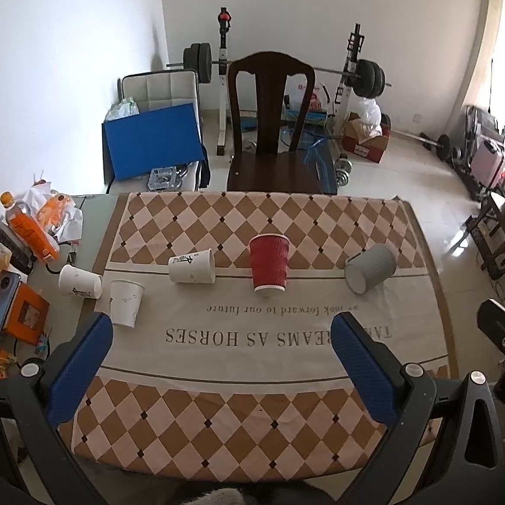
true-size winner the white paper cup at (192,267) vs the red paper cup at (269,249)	The red paper cup
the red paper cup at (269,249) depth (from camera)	0.533 meters
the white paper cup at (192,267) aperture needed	0.061 meters
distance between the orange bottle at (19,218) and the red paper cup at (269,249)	0.555 meters
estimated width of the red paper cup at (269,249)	0.076 meters
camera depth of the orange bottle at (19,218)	0.469 meters
